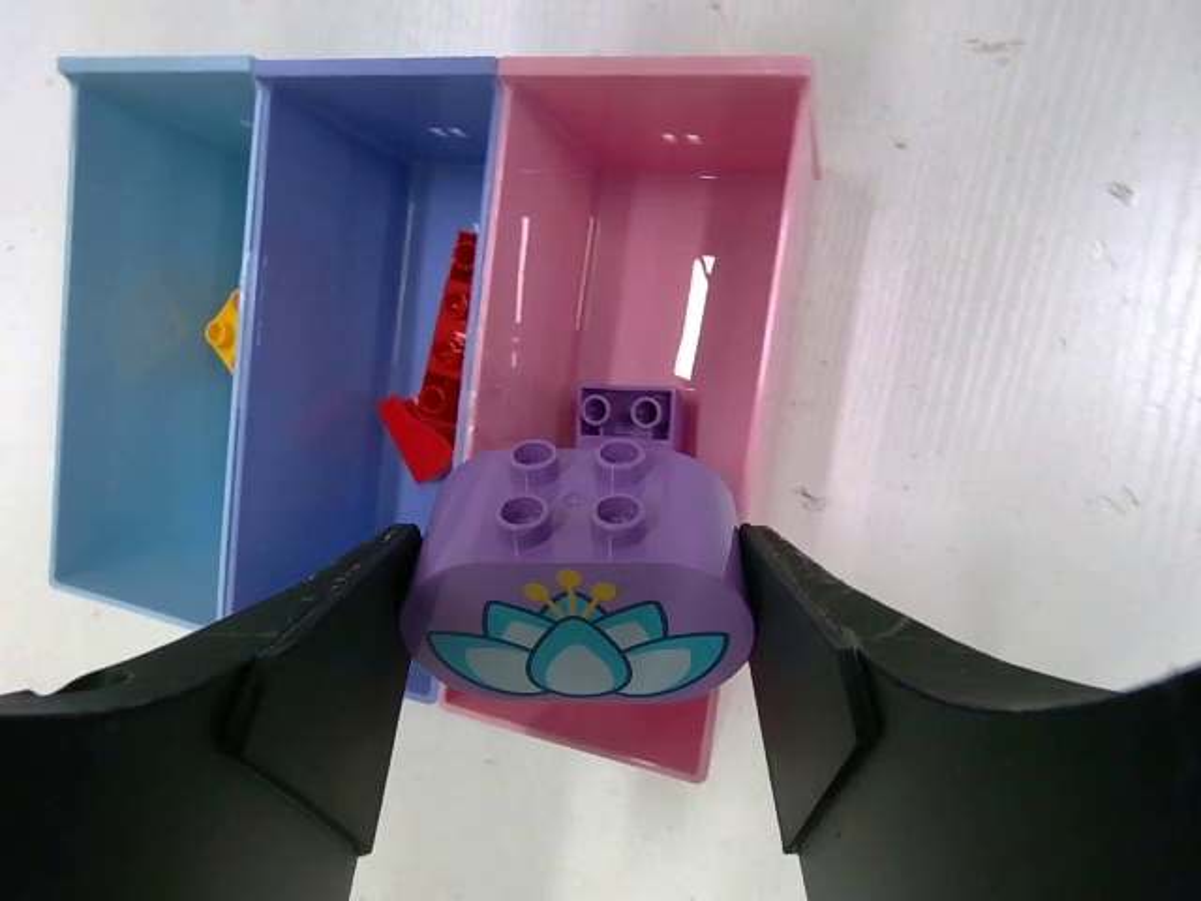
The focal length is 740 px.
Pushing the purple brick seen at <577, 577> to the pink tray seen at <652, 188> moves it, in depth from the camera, farther
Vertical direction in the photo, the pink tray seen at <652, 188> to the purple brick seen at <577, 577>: down.
